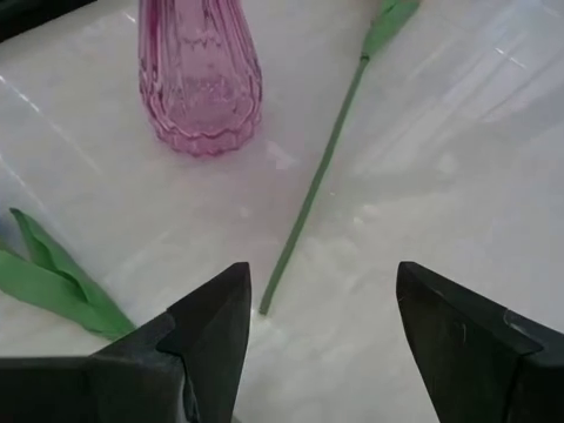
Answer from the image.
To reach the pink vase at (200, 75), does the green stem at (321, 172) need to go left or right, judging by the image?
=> left
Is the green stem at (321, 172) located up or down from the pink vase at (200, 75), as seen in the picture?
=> down
